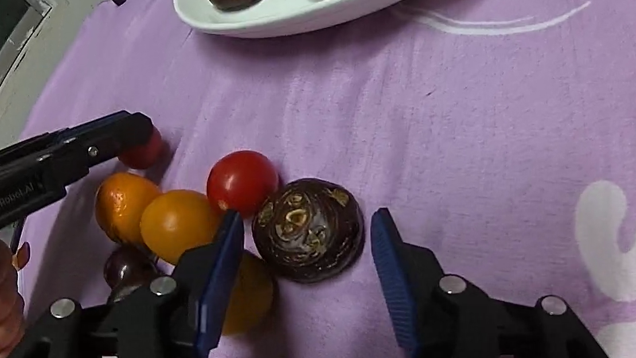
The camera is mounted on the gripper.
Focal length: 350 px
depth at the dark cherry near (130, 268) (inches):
6
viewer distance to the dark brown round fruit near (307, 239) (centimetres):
12
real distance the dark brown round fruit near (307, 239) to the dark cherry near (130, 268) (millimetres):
93
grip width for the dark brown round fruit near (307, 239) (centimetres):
4
